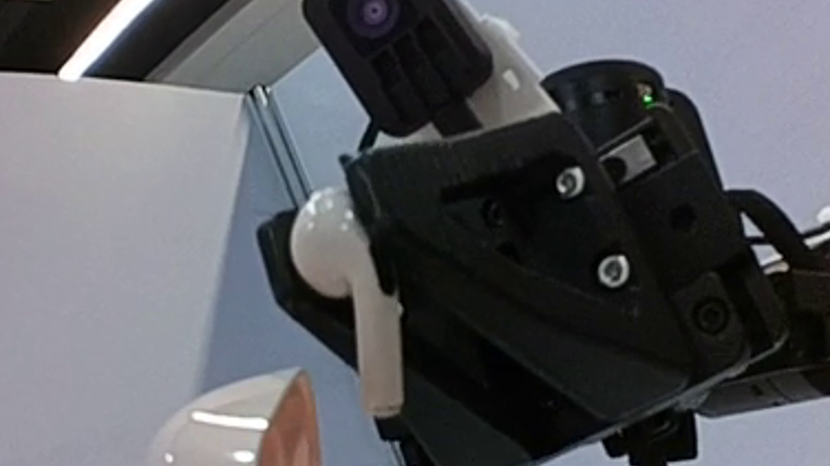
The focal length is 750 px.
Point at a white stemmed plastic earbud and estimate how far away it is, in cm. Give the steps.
Location: (330, 248)
Endpoints: (307, 201), (401, 403)
Size in the image = √((401 − 307)² + (403 − 201)²) = 223 px
Physical size ≈ 3.2 cm
Depth = focal length × physical size / size in the image = 750 × 3.2 / 223 = 10.8 cm
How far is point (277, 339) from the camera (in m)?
0.976
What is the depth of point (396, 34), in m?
0.192
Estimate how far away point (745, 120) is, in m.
0.753
